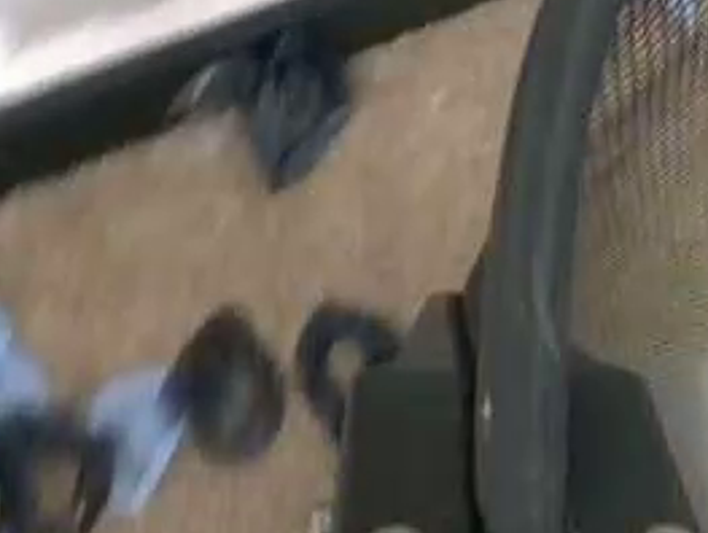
Which of pixel 448,135 and pixel 189,407 is at the front, depth-wise?
pixel 189,407
Which of pixel 434,205 and pixel 281,480 is at the front, depth-wise?
pixel 281,480
What distance is pixel 418,240 from the camera at? Roughly is fine.
~0.51 m
From where this photo was taken, how far away is pixel 87,278? Roughly is fine.
~0.45 m
distance camera pixel 79,170
Roughly is fine.
~0.46 m
